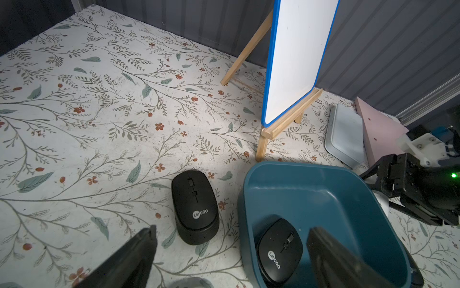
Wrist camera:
[request] How far into the scene is the shallow teal plastic storage box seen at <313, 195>, counting from the camera?
Options: 31.5 centimetres | 52.4 centimetres
[reply] 31.5 centimetres
[request] What lateral offset do the fingertips have to make up to be aligned with the black mouse seen at <194, 197>?
Options: 4.9 centimetres to the right | 4.9 centimetres to the left
[reply] 4.9 centimetres to the left
[request] Which way is the shallow teal plastic storage box, left or right of the gripper jaws?
Options: right | left
[reply] right
[request] How far forward, along the gripper's axis, is the black mouse seen at <194, 197> from the tips of the jaws?
Options: 10.6 centimetres | 15.5 centimetres
[reply] 10.6 centimetres
